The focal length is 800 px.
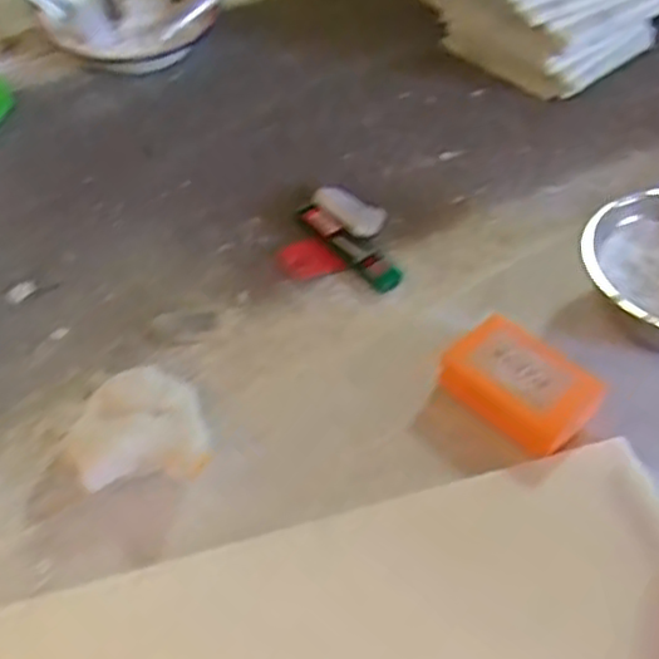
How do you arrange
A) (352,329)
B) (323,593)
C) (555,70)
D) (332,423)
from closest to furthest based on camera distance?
1. (323,593)
2. (332,423)
3. (352,329)
4. (555,70)

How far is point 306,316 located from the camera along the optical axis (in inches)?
24.28

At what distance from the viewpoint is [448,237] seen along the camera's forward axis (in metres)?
0.67

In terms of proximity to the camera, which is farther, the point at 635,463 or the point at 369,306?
the point at 369,306

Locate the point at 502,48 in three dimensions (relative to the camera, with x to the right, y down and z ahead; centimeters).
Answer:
(18.3, -29.8, 83.3)

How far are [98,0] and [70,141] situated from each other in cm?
17.9

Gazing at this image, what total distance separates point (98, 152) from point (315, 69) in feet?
0.85

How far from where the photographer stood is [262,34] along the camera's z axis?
893 millimetres

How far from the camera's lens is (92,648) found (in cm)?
44.7

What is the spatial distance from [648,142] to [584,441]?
0.39 metres

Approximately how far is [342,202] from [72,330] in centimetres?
24.6

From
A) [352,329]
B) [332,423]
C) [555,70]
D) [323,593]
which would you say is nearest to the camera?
[323,593]

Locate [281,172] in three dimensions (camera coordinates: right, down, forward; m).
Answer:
(-0.045, -0.148, 0.749)

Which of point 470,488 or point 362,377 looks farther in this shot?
point 362,377

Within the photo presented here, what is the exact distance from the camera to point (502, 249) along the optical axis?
65.4 cm

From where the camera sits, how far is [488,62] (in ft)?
2.85

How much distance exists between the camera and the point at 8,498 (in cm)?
51.7

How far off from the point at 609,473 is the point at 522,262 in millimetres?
202

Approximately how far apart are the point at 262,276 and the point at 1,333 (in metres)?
0.21

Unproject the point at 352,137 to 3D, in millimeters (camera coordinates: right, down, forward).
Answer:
(23, -193, 798)

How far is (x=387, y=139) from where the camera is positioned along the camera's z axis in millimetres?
766

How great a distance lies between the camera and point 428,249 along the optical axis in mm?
665
